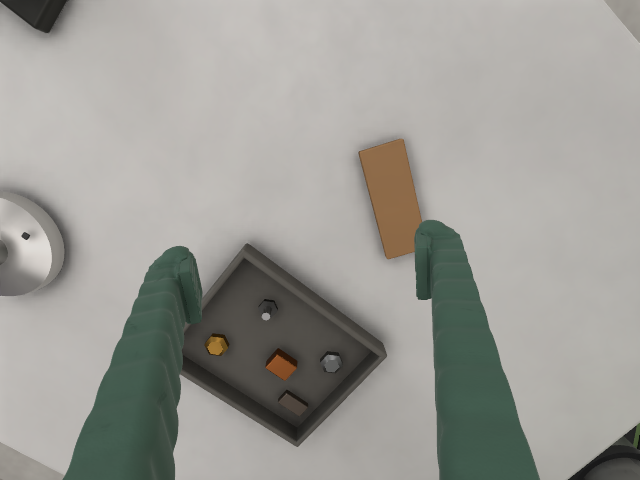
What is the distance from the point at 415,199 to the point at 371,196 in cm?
5.0

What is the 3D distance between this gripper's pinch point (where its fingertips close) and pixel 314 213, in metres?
0.179

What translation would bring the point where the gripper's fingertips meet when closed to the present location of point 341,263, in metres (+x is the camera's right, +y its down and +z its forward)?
(0.035, 0.014, 0.191)

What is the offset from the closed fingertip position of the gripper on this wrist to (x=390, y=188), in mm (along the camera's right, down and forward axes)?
(87, -72, 156)

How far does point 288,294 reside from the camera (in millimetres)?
427

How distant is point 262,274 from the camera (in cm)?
41.9

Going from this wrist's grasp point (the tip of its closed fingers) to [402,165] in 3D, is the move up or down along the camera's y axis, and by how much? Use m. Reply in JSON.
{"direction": "up", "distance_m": 0.096}

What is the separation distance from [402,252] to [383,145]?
0.125 m

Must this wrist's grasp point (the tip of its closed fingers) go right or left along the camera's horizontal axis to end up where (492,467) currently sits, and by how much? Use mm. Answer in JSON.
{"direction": "right", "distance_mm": 42}

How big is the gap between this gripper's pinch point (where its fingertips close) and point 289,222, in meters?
0.181

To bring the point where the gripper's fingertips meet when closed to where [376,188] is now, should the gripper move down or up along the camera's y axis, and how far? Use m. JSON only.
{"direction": "up", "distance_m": 0.072}

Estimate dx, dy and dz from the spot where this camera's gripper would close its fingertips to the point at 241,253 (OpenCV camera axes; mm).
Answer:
(-78, 1, 153)

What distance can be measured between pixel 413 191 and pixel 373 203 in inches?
1.83

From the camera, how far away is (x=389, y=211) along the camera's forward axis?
1.299 feet

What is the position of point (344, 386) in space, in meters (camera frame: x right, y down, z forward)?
(0.032, 0.190, 0.451)

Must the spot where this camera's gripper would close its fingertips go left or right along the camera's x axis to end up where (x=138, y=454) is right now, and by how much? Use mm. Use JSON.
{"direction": "left", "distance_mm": 33}

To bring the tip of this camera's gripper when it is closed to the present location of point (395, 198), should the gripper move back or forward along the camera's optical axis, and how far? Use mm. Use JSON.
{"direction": "forward", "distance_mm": 159}

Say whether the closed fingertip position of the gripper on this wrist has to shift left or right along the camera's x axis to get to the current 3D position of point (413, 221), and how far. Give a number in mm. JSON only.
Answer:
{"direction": "right", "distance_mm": 116}

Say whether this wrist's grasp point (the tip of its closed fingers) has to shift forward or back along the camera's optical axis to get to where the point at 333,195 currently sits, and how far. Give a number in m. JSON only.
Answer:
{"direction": "forward", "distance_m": 0.168}

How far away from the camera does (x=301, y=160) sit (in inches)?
15.34
